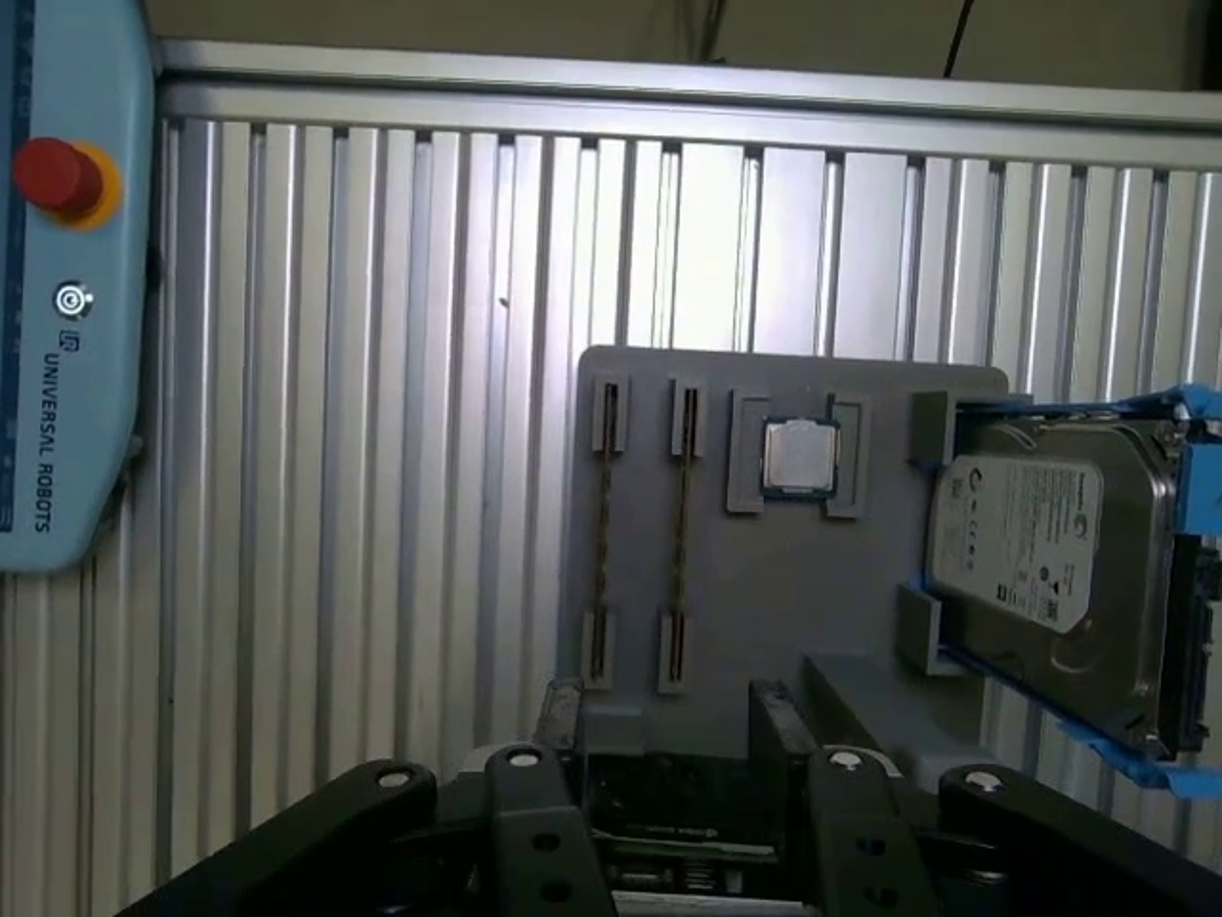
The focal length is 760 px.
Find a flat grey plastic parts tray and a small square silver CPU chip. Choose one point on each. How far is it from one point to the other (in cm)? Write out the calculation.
Flat grey plastic parts tray: at (764, 612), depth ≈ 36.4 cm
Small square silver CPU chip: at (800, 461), depth ≈ 34.8 cm
Gap across the image ≈ 7.4 cm
Depth gap = 36.4 - 34.8 = 1.6 cm
Distance = √(gap across the image² + depth gap²) = √(7.4² + 1.6²) = 7.6 cm
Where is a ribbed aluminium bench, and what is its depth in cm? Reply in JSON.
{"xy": [384, 480], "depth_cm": 36.7}
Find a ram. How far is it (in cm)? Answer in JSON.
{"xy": [682, 537], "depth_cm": 35.8}
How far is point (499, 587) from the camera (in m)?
0.370
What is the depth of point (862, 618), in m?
0.365
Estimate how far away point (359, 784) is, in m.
0.100
